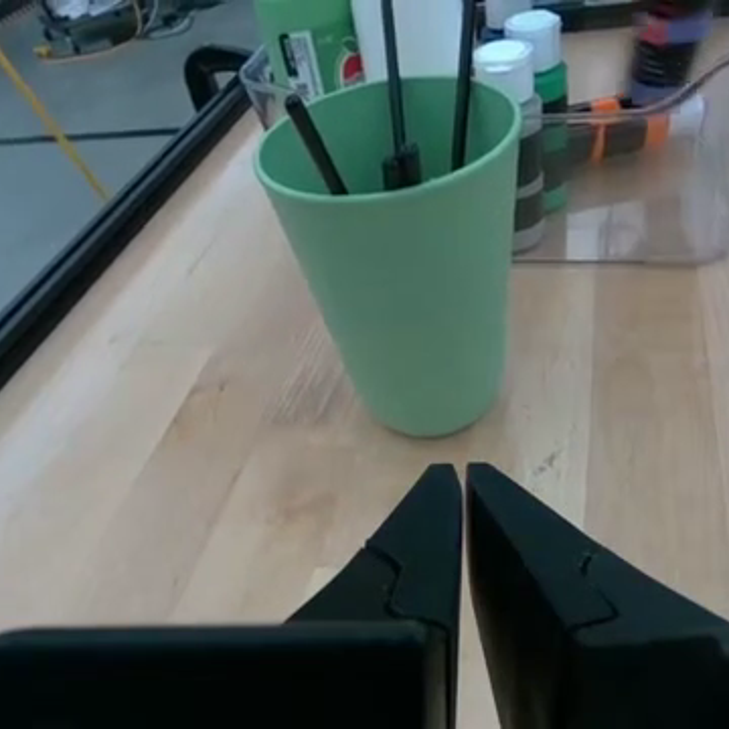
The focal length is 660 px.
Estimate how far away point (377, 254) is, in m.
0.20
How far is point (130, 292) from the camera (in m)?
0.40
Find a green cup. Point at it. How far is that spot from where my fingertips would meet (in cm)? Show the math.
Where the fingertips would meet: pixel (454, 487), depth: about 11.0 cm
Green cup: pixel (399, 252), depth: about 20.0 cm
Forward = object depth - fingertip depth = 20.0 - 11.0 = 9.0 cm
Right of the fingertips: about -0.8 cm
Down from the fingertips: about -5.6 cm
Straight-line distance = sqrt(forward^2 + right^2 + down^2) = sqrt(9.0^2 + (-0.8)^2 + (-5.6)^2) = 10.6 cm
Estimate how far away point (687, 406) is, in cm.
26.9
